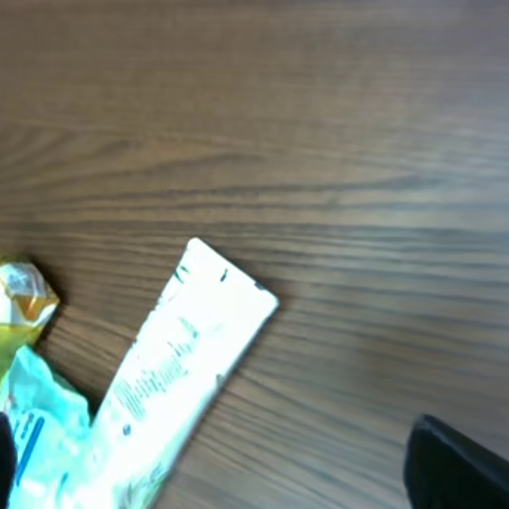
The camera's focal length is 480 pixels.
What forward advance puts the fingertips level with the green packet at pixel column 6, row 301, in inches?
7.2 inches

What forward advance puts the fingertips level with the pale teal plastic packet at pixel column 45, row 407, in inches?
6.6 inches

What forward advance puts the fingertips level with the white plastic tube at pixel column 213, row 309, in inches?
5.9 inches

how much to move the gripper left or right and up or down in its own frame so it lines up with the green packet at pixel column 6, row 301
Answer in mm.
123 millimetres left, 70 millimetres down

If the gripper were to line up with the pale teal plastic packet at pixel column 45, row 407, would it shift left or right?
left

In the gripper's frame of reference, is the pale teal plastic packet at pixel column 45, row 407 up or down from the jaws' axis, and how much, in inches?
5.4 inches down

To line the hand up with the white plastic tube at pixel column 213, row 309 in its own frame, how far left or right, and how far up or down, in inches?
0.1 inches right, 2.2 inches down

